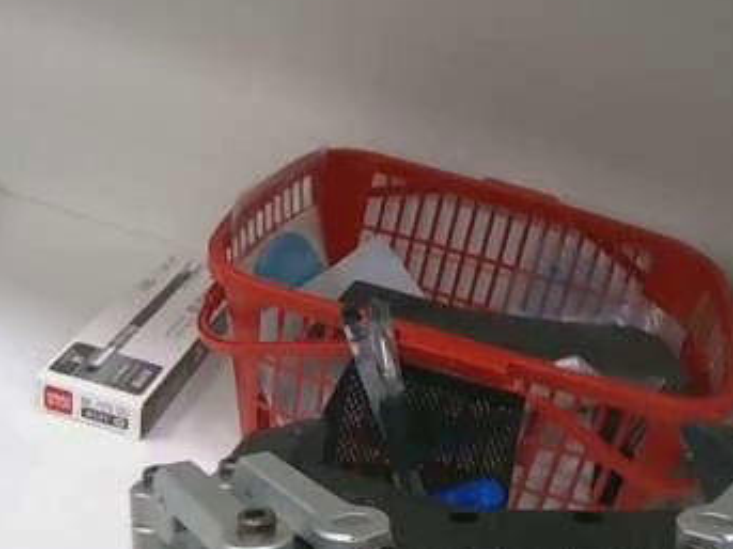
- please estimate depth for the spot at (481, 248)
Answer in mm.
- 509mm.
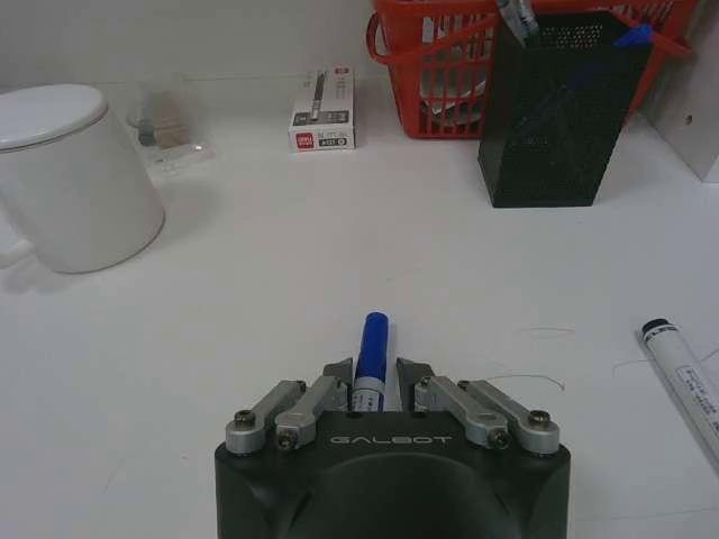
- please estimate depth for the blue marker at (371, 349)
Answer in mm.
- 219mm.
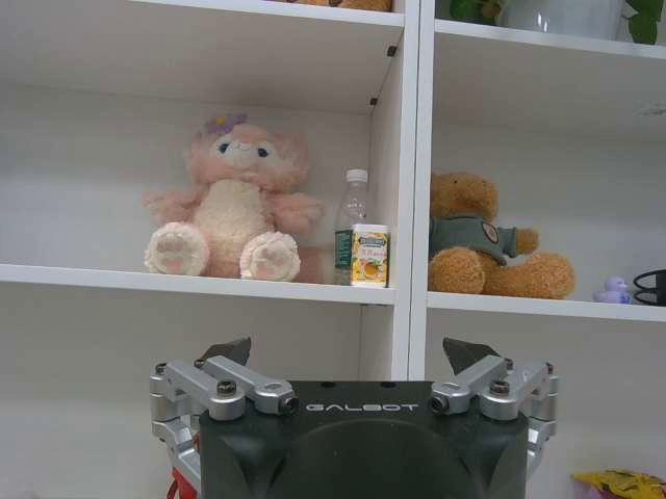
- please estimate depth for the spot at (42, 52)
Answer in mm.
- 594mm.
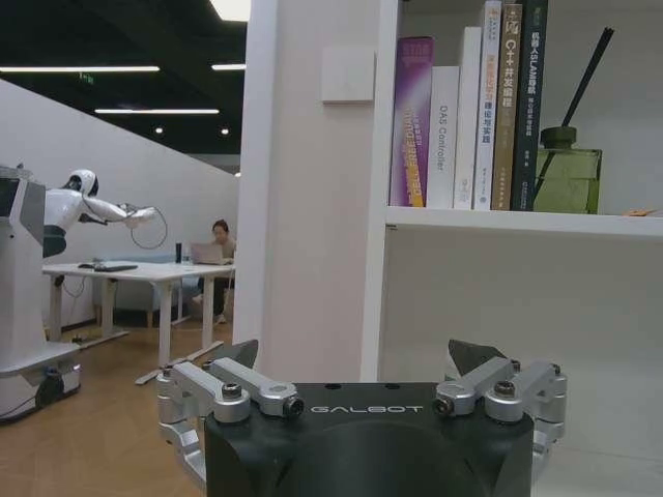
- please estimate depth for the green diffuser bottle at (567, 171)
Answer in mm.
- 495mm.
